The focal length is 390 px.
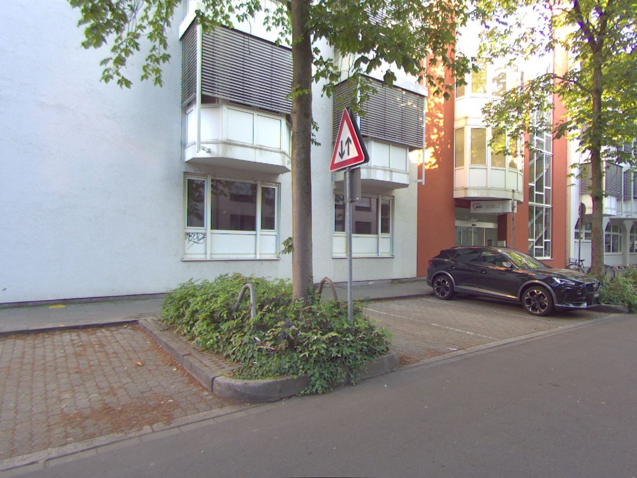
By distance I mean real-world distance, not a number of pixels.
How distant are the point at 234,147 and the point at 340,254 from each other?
16.5 feet

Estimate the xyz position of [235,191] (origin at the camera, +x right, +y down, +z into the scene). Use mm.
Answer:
(-3080, -1677, 14644)

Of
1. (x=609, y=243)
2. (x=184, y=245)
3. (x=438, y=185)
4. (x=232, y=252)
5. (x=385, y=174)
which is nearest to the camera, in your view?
(x=184, y=245)

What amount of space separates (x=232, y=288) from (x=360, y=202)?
11662 mm

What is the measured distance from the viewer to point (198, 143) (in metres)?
8.91

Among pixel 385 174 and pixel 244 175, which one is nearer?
pixel 244 175

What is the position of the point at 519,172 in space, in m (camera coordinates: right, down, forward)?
(9.12, -2.91, 17.56)

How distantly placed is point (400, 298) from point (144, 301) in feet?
20.7

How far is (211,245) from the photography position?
10429 mm

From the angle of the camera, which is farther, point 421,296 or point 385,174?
point 385,174

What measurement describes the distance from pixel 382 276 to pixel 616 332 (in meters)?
7.69

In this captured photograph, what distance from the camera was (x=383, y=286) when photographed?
12.1 meters

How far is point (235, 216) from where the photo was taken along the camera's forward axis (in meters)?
13.9

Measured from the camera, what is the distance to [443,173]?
16282 mm

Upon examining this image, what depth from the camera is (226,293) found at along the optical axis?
580 centimetres

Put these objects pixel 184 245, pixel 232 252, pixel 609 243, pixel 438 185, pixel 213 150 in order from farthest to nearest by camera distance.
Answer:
pixel 609 243, pixel 438 185, pixel 232 252, pixel 184 245, pixel 213 150

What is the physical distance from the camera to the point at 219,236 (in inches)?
415

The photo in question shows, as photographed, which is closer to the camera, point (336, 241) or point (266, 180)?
point (266, 180)

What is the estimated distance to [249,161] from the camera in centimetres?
1005

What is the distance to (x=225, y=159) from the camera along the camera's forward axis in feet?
32.3

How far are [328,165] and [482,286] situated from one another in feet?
21.9

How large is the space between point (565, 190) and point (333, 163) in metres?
22.6

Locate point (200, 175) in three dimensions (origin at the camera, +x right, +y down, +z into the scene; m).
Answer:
(-3.05, -1.57, 10.24)
